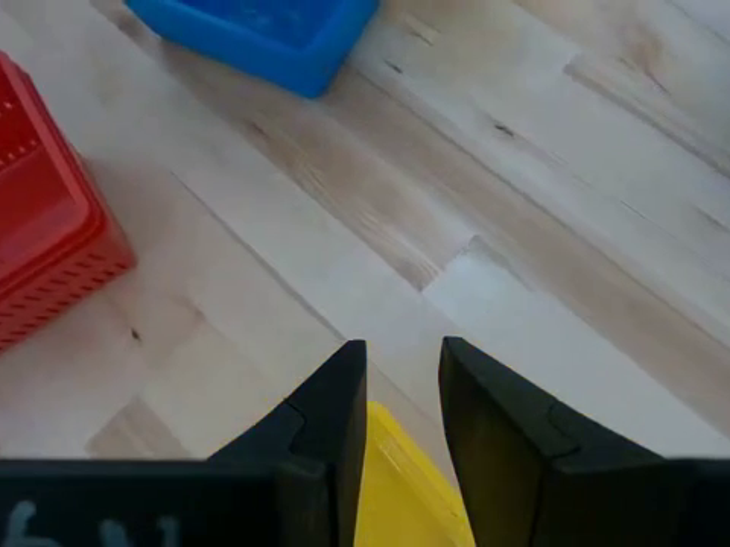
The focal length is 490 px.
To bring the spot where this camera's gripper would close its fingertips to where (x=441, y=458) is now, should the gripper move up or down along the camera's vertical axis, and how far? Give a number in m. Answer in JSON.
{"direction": "down", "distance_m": 0.068}

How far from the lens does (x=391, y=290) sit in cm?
26.2

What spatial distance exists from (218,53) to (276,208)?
0.106m

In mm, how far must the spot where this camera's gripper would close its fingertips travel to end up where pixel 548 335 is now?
161

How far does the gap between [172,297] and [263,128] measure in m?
0.114

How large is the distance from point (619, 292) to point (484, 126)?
11.6 centimetres

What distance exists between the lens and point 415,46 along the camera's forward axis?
30.7 cm

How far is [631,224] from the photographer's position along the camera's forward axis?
0.855 ft

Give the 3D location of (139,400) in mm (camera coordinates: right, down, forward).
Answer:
(-118, 67, 258)

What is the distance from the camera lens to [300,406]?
0.073m

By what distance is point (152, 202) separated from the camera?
0.959 ft

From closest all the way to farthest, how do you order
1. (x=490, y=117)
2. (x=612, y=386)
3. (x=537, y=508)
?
(x=537, y=508) → (x=612, y=386) → (x=490, y=117)

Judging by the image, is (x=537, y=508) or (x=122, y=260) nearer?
(x=537, y=508)

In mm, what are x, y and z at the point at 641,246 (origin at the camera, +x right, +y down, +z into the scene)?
(141, -14, 256)

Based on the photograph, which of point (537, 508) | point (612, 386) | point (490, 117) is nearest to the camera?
point (537, 508)

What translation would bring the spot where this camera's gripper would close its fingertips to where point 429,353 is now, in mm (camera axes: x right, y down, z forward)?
(24, 21, 142)

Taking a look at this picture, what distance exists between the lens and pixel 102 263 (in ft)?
0.834

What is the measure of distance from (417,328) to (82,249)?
0.163 m

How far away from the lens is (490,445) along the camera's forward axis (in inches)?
3.00

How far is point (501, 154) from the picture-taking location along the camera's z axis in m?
0.280

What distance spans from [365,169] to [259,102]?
0.271 ft

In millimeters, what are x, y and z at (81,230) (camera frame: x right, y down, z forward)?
(-124, -19, 214)

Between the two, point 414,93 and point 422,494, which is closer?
point 422,494

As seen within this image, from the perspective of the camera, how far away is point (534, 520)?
0.205 feet

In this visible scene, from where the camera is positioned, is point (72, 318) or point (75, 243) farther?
point (72, 318)

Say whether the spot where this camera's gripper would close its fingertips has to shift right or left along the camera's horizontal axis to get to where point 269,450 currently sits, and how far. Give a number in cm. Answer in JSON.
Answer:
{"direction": "left", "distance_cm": 2.0}

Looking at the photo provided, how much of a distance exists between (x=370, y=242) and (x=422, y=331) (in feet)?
0.184
